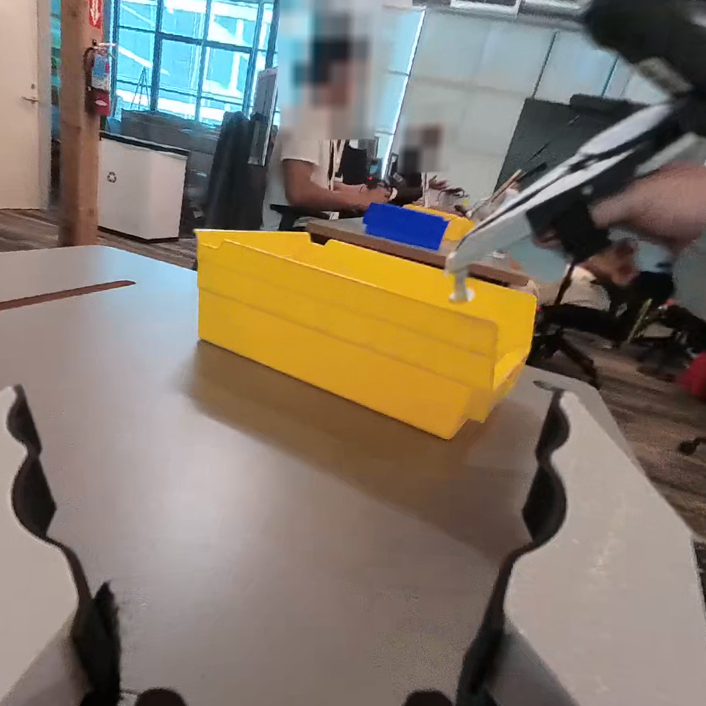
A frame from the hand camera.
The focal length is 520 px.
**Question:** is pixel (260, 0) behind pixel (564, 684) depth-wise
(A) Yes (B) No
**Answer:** A

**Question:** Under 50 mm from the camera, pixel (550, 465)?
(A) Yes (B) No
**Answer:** B

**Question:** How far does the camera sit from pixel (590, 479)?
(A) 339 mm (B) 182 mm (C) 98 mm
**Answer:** C

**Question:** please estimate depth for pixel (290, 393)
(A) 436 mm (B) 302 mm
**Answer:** A

